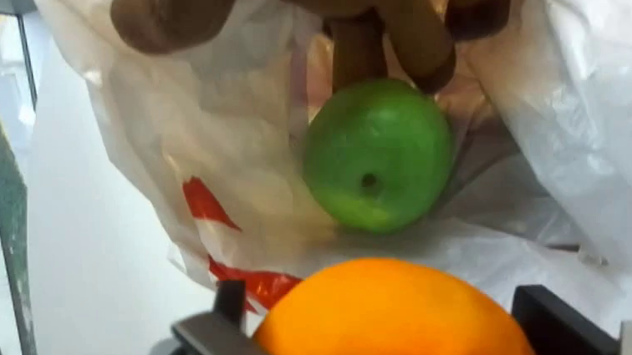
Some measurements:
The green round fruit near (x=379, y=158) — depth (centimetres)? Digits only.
30.1
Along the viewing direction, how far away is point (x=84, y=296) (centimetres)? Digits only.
49.6
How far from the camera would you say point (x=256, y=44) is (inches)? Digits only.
12.2
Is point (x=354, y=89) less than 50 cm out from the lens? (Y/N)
Y
